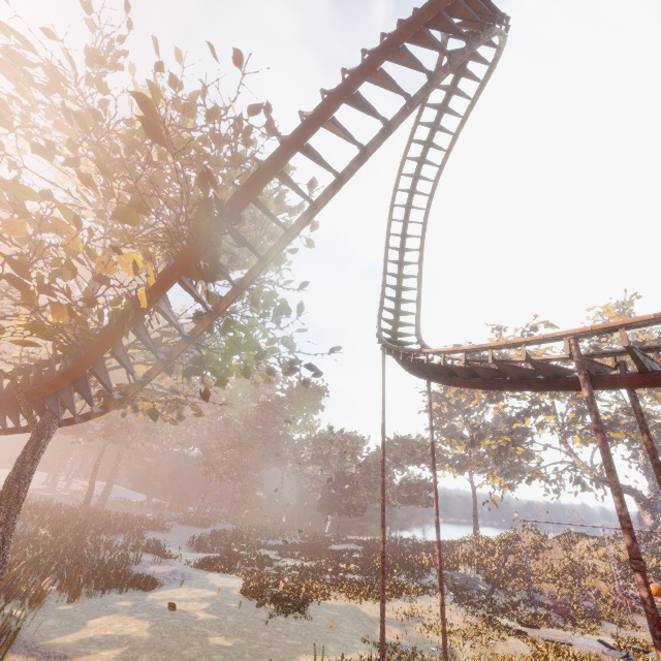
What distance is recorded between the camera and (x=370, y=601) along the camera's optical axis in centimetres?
2042

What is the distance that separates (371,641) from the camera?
15234 millimetres

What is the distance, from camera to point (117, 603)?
16016 mm

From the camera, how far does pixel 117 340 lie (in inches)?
332

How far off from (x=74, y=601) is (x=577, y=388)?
2267cm

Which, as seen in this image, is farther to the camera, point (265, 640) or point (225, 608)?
point (225, 608)

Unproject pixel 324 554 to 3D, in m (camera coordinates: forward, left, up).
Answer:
(33.66, 0.58, -22.77)

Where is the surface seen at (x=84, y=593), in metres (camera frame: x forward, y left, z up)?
(16.95, 12.64, -13.48)

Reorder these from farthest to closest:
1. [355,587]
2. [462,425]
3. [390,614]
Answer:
[462,425], [355,587], [390,614]

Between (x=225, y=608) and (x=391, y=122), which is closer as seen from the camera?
(x=391, y=122)

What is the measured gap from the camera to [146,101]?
590 centimetres

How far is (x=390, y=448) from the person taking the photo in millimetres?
64750

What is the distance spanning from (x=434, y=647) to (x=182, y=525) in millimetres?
48671

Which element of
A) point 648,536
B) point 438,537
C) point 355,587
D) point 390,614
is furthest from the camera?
point 648,536

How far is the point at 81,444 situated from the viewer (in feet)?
227

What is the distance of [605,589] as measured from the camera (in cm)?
2934

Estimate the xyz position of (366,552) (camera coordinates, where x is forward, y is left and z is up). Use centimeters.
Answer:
(3881, -418, -2602)

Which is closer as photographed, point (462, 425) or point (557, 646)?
point (557, 646)

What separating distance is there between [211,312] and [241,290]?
0.92 metres

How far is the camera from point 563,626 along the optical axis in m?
21.7

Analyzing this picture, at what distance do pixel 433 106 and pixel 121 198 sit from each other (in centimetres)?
1460

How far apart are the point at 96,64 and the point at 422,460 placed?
6508cm

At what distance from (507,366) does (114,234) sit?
13091 millimetres
